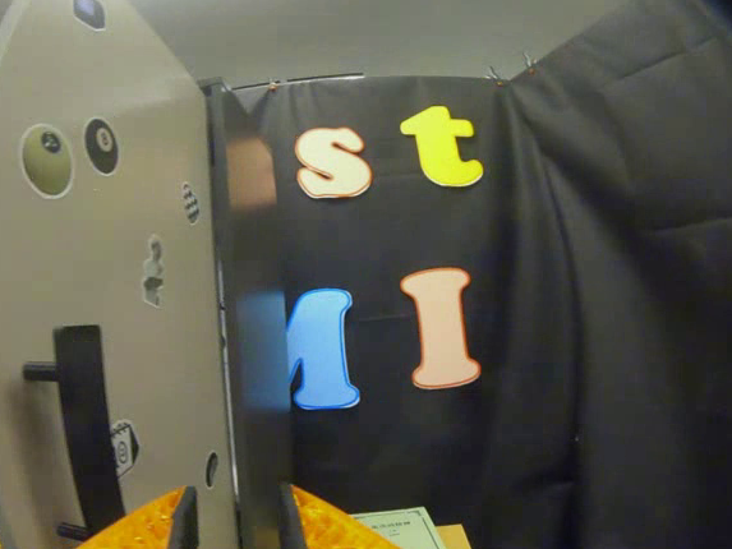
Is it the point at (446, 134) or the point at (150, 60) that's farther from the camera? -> The point at (446, 134)
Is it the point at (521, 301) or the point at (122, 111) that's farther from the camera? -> The point at (521, 301)
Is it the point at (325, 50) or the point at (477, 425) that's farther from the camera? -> The point at (325, 50)
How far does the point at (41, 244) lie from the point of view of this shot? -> Approx. 0.13 meters
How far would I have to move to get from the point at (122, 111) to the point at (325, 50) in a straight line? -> Approx. 1.15 meters
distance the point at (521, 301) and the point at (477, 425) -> Approx. 0.33 meters
